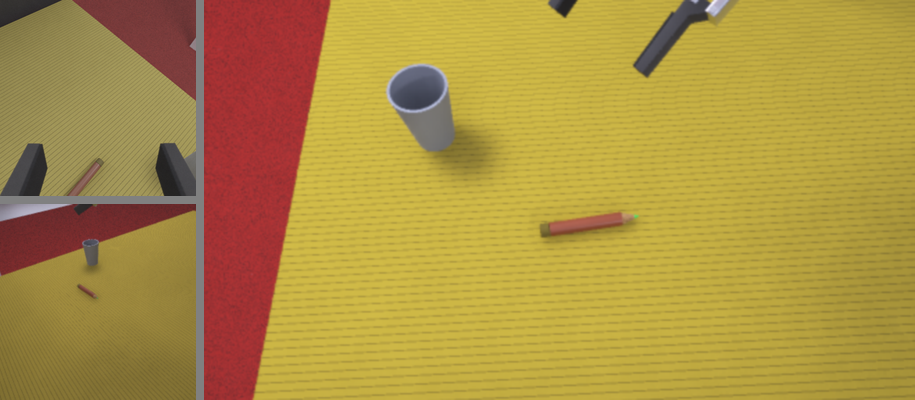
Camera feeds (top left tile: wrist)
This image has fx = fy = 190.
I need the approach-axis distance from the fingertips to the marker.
0.158 meters

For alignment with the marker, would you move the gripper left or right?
left

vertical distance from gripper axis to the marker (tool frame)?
down by 0.228 meters

